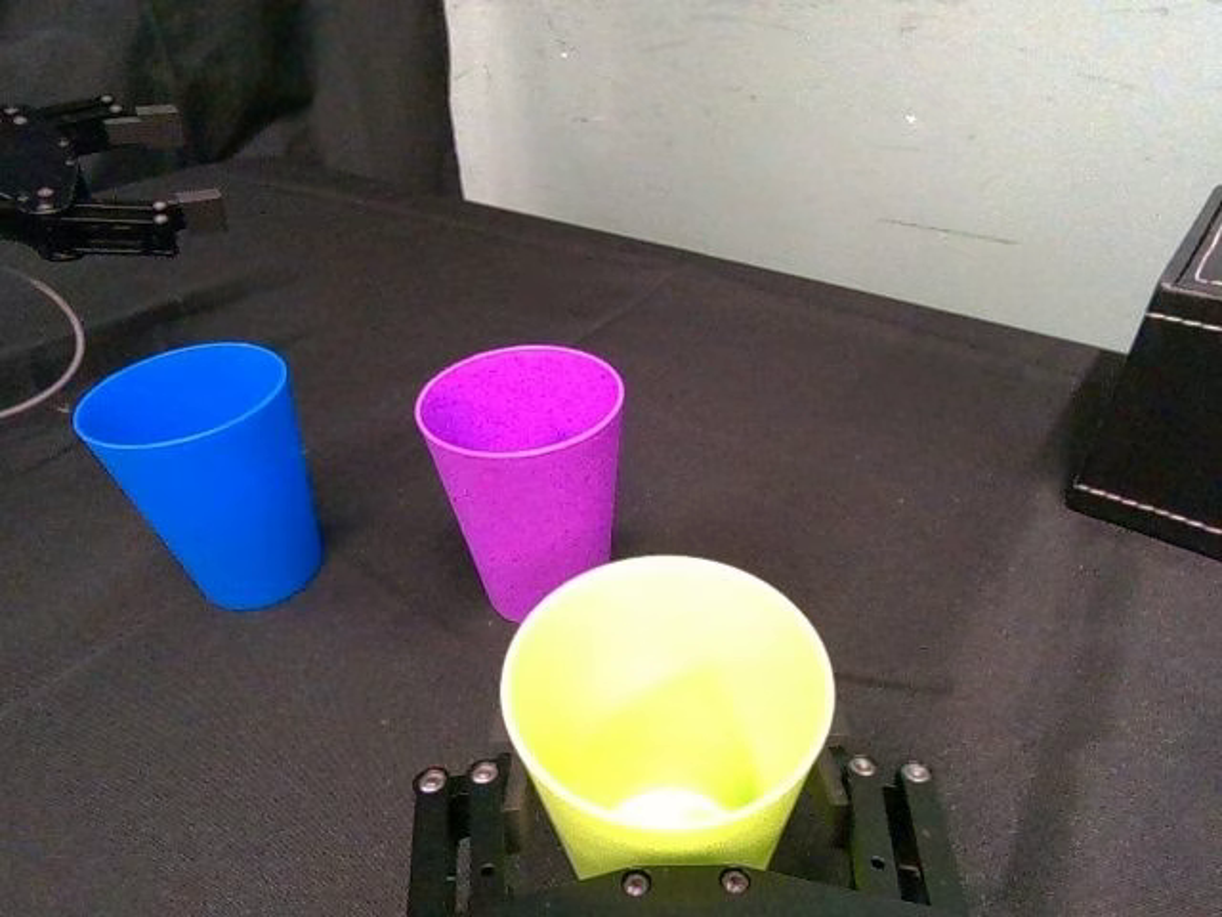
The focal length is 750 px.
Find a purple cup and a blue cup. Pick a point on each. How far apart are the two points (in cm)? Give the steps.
Purple cup: pixel (520, 476), depth ~ 21.0 cm
Blue cup: pixel (203, 472), depth ~ 22.7 cm
Difference in the image plane ~ 9.9 cm
Depth difference = 22.7 - 21.0 = 1.7 cm
Straight-line distance = sqrt(difference in the image plane**2 + depth difference**2) = sqrt(9.9**2 + 1.7**2) = 10.0 cm
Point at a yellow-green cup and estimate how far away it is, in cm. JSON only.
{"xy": [667, 713], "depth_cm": 18.0}
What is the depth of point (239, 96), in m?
0.78
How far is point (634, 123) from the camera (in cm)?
82.0
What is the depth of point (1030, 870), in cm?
19.2
